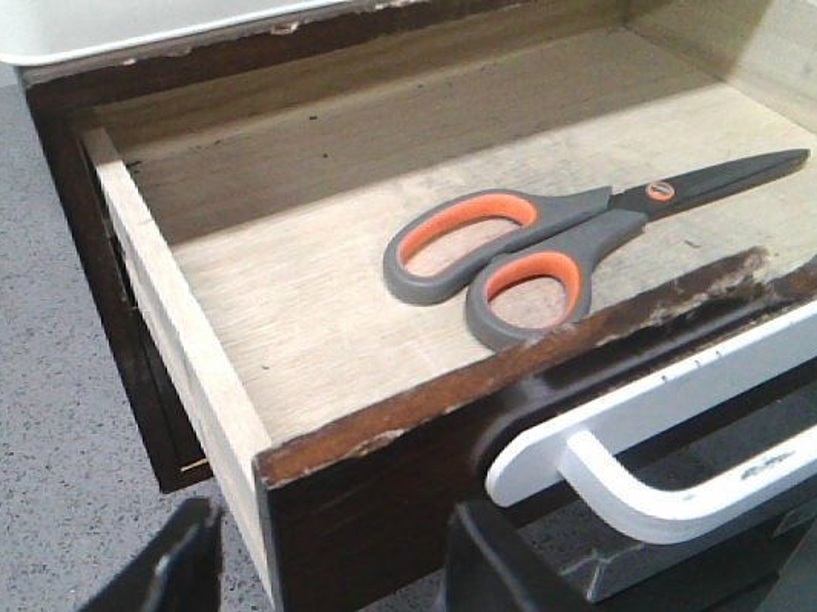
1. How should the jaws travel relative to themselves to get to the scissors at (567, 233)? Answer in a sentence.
The move that takes the tool tip to the scissors at (567, 233), in its own frame, is 0.099 metres to the right, 0.002 metres up and 0.210 metres forward.
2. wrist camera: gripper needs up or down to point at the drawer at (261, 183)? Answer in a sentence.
For the fingers to point right at the drawer at (261, 183), the wrist-cam view says move up.
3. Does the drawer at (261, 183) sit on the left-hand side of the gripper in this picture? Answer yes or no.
yes
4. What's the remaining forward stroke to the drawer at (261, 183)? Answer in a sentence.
The remaining forward travel before the fingers are even with the drawer at (261, 183) is 0.245 metres.
